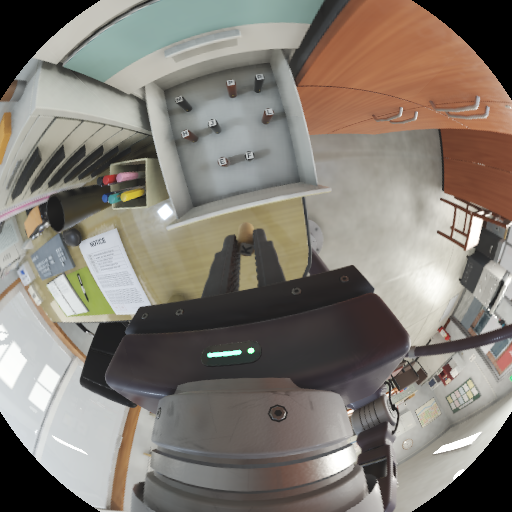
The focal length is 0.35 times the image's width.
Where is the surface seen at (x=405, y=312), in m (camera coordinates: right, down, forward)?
(2.031, 0.768, 1.776)

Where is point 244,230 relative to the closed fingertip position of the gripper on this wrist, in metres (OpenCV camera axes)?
(-0.002, -0.013, 0.005)

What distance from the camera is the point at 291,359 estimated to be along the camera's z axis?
0.140 ft

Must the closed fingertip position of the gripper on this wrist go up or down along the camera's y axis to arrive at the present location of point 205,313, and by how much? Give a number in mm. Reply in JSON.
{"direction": "down", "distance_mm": 37}

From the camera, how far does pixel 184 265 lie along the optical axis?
1.484ft

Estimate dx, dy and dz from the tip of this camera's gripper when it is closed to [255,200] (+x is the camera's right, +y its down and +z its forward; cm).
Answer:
(0.9, -6.7, 7.0)

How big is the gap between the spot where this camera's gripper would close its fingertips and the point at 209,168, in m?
0.243

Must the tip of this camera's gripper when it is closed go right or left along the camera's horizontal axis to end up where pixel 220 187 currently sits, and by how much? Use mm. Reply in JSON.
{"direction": "left", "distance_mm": 65}

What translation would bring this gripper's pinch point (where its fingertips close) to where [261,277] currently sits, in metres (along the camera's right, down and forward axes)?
(0.013, 0.026, -0.083)

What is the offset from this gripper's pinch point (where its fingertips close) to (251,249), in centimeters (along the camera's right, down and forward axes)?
(0.6, 0.8, -1.7)

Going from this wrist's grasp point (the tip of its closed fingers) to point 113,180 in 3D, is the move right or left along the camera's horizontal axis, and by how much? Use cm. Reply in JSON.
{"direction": "left", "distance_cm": 22.5}

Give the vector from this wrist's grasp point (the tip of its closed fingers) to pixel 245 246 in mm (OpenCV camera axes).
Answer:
(0, 5, -19)

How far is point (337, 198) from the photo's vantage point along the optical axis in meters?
1.113

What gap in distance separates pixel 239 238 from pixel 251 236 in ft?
0.040

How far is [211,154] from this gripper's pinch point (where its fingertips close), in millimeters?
253

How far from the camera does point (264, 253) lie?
0.412ft

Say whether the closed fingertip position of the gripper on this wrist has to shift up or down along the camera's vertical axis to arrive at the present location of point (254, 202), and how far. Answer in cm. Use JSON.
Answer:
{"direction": "up", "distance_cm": 6.2}

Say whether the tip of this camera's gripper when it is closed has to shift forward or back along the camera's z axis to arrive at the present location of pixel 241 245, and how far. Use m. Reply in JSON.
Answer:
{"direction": "back", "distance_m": 0.020}

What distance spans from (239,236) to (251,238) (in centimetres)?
1.5

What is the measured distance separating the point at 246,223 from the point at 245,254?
0.056 meters
